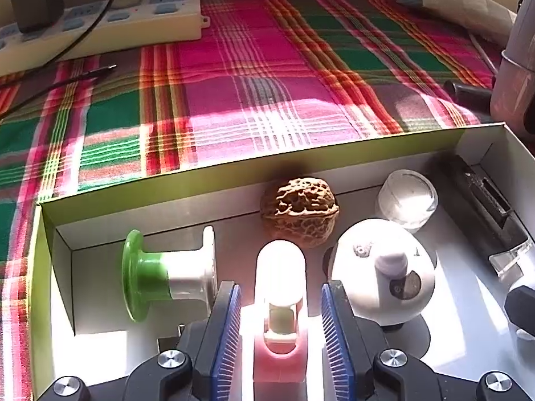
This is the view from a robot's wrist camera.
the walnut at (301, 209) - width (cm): 3
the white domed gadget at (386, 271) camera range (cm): 13
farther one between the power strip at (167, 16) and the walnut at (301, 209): power strip
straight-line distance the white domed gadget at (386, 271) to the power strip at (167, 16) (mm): 248
